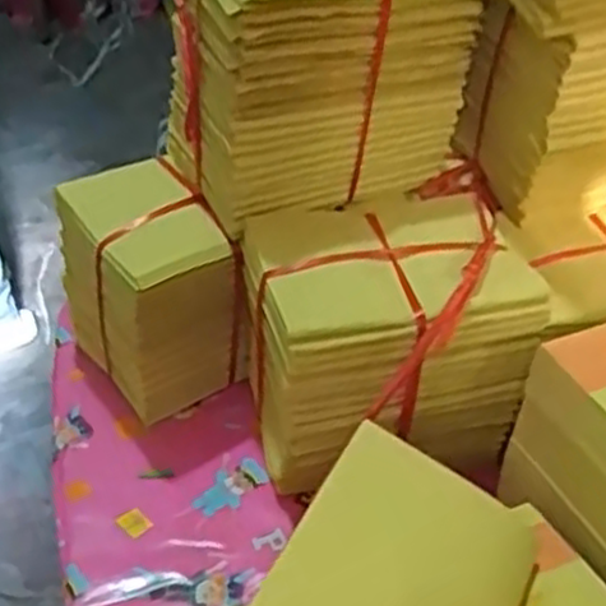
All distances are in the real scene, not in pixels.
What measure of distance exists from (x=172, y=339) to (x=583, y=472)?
0.288 meters

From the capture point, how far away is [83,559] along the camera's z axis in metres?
0.575

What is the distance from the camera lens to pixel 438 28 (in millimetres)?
576

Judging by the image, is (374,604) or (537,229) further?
(537,229)

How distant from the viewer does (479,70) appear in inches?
24.37

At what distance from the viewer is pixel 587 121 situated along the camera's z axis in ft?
1.940

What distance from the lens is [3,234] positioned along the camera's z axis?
2.047 metres

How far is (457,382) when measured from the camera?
1.860 feet

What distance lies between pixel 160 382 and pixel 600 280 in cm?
30.7

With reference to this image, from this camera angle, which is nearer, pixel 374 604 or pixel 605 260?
pixel 374 604

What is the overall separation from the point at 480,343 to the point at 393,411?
0.068 m

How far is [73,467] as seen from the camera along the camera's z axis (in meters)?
0.629

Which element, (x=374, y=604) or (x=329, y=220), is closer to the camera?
(x=374, y=604)

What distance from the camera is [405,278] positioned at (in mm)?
570

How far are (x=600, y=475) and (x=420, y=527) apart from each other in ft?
0.339

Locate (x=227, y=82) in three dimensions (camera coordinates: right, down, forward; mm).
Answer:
(-45, -128, 552)

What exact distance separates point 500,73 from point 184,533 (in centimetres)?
37.1

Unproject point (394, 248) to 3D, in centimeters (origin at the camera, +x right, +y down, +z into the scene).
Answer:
(5.7, -3.3, 58.0)

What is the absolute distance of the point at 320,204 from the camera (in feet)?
2.029

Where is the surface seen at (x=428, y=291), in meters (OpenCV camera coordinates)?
(0.076, -0.005, 0.561)

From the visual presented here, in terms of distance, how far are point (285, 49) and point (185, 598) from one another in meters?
0.332
